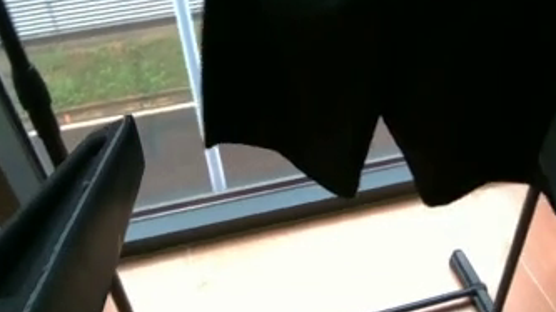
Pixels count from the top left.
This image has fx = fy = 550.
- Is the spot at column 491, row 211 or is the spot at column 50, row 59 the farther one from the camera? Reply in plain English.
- The more distant is the spot at column 491, row 211.
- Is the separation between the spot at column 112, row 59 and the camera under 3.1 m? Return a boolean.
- true
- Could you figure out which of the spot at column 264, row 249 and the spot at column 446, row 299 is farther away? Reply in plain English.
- The spot at column 264, row 249 is further away.
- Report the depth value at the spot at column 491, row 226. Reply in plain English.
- I'd say 1.5 m.
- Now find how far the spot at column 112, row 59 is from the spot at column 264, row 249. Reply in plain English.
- Roughly 0.7 m.
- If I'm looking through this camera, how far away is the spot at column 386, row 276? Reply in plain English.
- Somewhere near 1.4 m.
